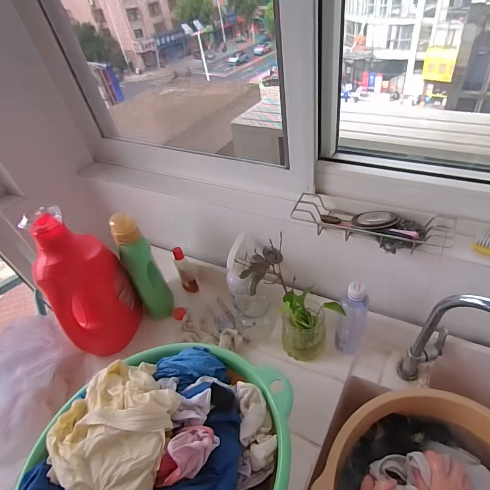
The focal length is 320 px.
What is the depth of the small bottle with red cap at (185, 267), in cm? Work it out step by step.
Endpoints: (177, 247), (193, 293)
Real size: about 12.6 cm
Size in pixels = sqrt((193 - 177)^2 + (293 - 247)^2) = 49 px
Distance from the camera = focal length * real size / size in pixels = 320 * 12.6 / 49 = 82.3 cm
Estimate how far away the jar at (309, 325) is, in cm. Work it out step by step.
Endpoints: (307, 290), (307, 361)
Real size: about 15.0 cm
Size in pixels = 361 - 290 = 71 px
Distance from the camera = focal length * real size / size in pixels = 320 * 15.0 / 71 = 67.6 cm
